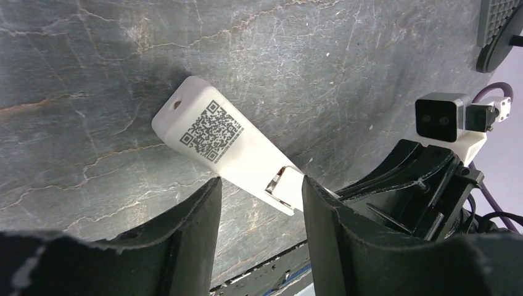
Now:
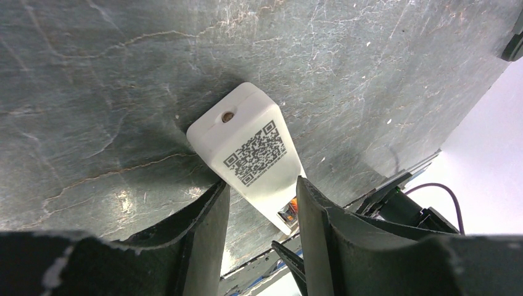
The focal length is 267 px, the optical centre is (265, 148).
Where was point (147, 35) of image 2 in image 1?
[155, 45]
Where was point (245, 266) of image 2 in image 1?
[252, 272]
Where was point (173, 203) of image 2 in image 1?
[178, 186]
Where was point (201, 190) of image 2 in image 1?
[200, 177]
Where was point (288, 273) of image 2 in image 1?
[300, 292]
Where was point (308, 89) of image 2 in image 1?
[282, 91]
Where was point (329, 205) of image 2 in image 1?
on the gripper
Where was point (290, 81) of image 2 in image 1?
[265, 83]
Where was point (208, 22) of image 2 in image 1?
[195, 37]
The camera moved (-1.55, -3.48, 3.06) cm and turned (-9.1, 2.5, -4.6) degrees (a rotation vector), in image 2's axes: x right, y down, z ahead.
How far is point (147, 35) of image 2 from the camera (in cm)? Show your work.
In image 1: (155, 45)
Lens distortion: small
Corrected for the turn = (155, 45) rotated by (9.1, -2.5, 4.6) degrees = (143, -20)
Parallax in y = -20 − 35 = -55 px
Pixels from centre = -20 − 148 = -168 px
Depth = (focal length × move down − pixels from centre × move ahead) / parallax = (267 × (-3.48) − (-168) × 3.06) / (-55) = (-929.16 − (-514.08)) / (-55) = -415.08 / (-55) = 7.5 cm
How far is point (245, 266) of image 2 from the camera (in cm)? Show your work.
In image 1: (252, 272)
Lens distortion: small
Corrected for the turn = (252, 272) rotated by (9.1, -2.5, 4.6) degrees = (234, 222)
Parallax in y = 222 − 266 = -44 px
Pixels from centre = 222 − 148 = 74 px
Depth = (focal length × move down − pixels from centre × move ahead) / parallax = (267 × (-3.48) − 74 × 3.06) / (-44) = (-929.16 − 226.44) / (-44) = -1155.6 / (-44) = 26.3 cm
